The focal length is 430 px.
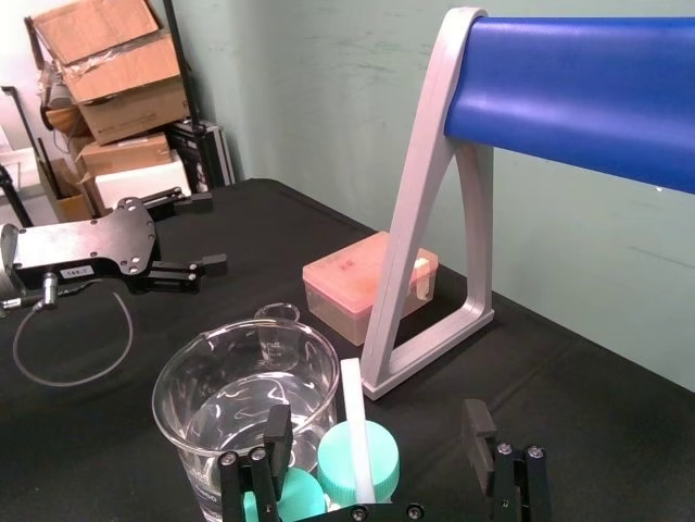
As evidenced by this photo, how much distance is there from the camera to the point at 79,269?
1.056 ft

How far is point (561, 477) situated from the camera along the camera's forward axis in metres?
0.288

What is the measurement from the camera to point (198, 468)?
195 millimetres

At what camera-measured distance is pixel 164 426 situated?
196mm

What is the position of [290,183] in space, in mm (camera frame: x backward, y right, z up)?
(-1370, -196, 271)

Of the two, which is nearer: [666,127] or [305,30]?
[666,127]

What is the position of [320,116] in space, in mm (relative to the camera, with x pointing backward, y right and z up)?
(-1094, -79, 387)

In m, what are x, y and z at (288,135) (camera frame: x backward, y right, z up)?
(-1.268, -0.188, 0.393)

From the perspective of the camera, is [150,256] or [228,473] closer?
[228,473]

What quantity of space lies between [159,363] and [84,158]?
1.411 metres

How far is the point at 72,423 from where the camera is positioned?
1.127 ft

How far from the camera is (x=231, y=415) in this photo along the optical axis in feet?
0.828

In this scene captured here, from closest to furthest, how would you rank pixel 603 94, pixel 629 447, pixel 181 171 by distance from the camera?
1. pixel 603 94
2. pixel 629 447
3. pixel 181 171

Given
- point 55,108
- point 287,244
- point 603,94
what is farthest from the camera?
point 55,108

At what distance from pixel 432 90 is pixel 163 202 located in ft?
0.806

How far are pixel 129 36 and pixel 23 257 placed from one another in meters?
1.479

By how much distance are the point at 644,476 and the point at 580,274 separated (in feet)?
1.461

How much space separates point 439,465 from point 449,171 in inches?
24.57

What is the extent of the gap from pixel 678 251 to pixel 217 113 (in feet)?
5.082

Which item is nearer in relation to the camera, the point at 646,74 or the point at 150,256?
the point at 646,74

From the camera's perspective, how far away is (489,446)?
0.511ft

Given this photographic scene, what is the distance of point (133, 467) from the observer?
30.9 cm

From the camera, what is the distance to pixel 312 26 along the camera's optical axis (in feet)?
3.227
